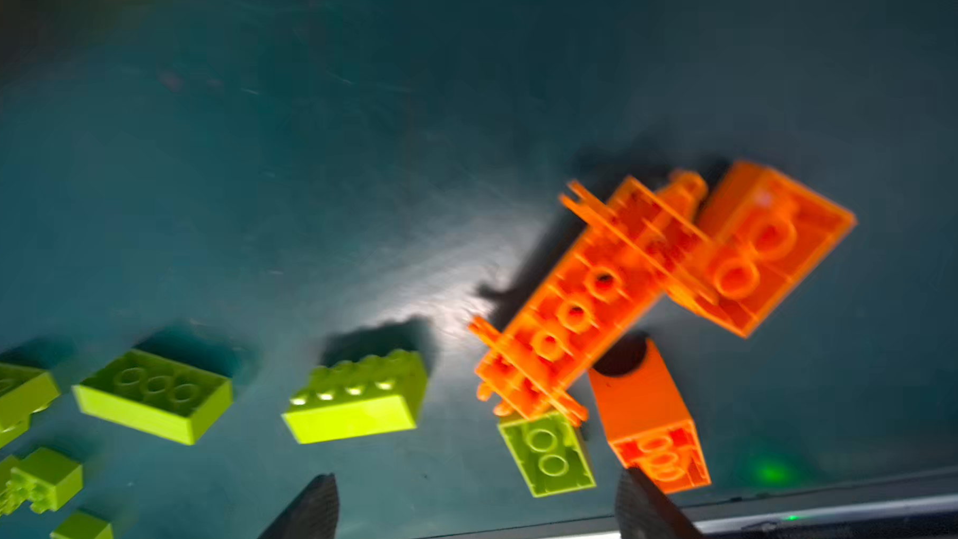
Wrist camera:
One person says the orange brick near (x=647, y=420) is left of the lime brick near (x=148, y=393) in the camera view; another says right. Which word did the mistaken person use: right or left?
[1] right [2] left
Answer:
2
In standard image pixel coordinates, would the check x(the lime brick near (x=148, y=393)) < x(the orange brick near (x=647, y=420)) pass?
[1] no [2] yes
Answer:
2
